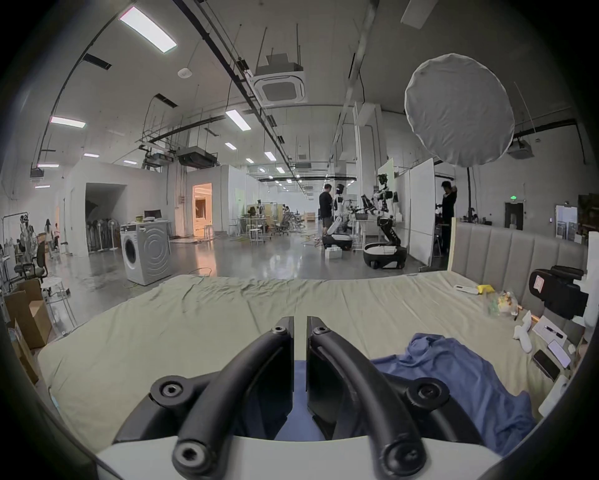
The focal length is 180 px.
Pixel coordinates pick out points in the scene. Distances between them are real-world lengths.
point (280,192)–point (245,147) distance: 8.7 ft.
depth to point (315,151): 24.9 ft.
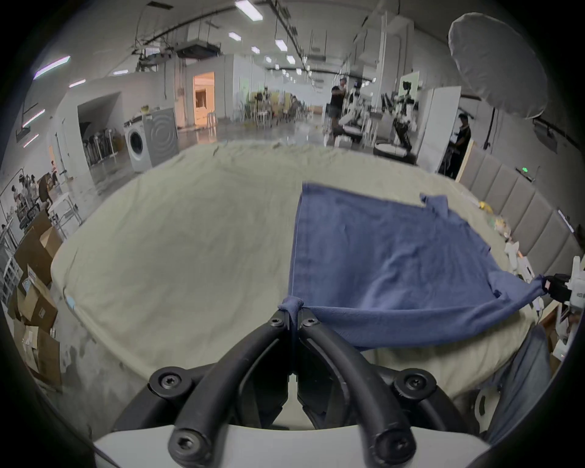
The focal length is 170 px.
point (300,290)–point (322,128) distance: 19.3 ft.
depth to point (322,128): 16.0 ft.
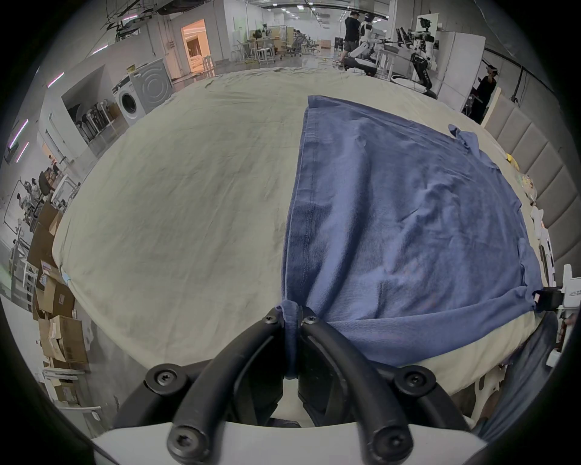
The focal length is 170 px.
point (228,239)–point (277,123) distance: 0.8 ft.
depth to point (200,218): 0.6 ft.
